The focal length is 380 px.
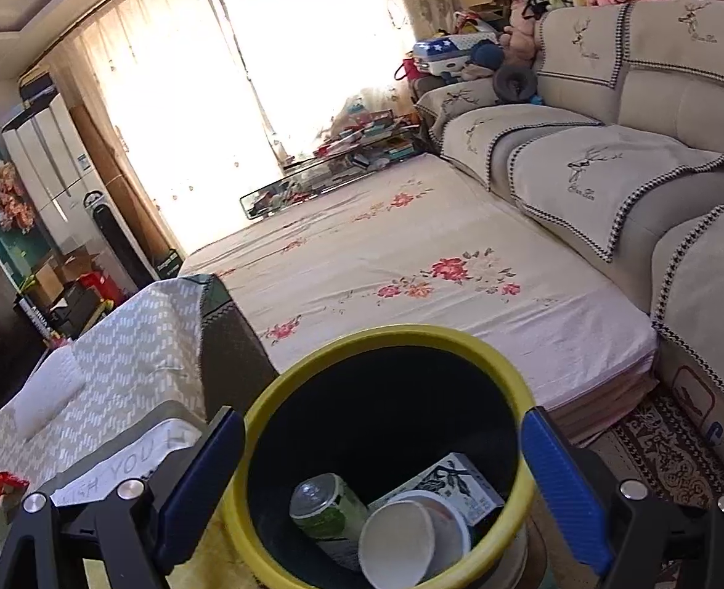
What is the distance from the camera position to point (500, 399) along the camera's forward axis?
0.253 metres

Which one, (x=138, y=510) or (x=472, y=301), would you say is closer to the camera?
(x=138, y=510)

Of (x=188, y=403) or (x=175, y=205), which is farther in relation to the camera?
(x=175, y=205)

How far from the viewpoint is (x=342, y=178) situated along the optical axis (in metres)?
2.406

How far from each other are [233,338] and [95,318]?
1875 millimetres

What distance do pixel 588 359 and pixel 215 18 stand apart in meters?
2.896

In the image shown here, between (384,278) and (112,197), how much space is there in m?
2.227

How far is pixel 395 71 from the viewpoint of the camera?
2356 millimetres

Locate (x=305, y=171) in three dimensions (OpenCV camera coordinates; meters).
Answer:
(-0.382, -0.826, 2.448)

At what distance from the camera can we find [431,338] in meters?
0.306

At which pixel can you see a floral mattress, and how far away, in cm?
[417,277], 125.9 cm

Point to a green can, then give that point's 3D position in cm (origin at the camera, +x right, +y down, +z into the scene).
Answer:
(323, 509), at (-3.3, 17.4, 27.1)

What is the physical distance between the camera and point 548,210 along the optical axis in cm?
104.7

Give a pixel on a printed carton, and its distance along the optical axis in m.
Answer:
[447,481], 0.321 m

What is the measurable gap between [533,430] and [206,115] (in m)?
2.894

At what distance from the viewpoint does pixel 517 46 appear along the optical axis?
5.573ft

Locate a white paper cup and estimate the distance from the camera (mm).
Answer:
(395, 549), 241 mm

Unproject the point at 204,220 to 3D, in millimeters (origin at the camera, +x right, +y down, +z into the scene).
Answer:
(-1231, -582, 2743)

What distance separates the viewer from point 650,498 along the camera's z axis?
0.182ft

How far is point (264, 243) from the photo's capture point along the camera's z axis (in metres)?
2.061
